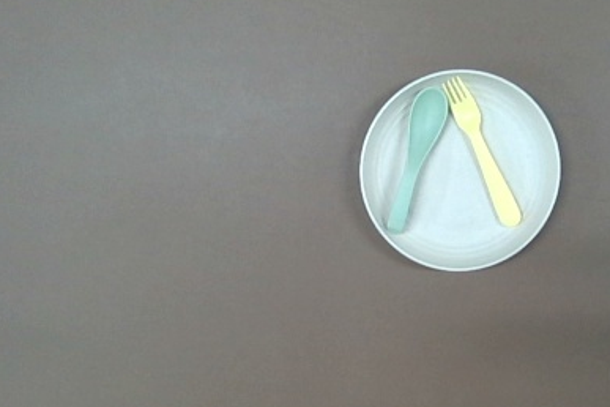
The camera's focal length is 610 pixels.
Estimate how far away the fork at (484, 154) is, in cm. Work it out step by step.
Real size ≈ 16.1 cm
Opposite edges: (451, 78), (516, 225)
Apparent size = √((516 − 451)² + (225 − 78)²) = 161 px
Depth = focal length × real size / apparent size = 610 × 16.1 / 161 = 61.0 cm
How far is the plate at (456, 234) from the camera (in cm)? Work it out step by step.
Real size ≈ 20.0 cm
Opposite edges: (460, 70), (460, 270)
Apparent size = 270 − 70 = 200 px
Depth = focal length × real size / apparent size = 610 × 20.0 / 200 = 61.0 cm
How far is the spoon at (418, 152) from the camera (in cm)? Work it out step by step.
Real size ≈ 14.5 cm
Opposite edges: (399, 231), (435, 88)
Apparent size = √((435 − 399)² + (231 − 88)²) = 147 px
Depth = focal length × real size / apparent size = 610 × 14.5 / 147 = 60.2 cm
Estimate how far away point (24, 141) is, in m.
0.639
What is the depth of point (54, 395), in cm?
67.9
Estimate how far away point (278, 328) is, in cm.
66.1
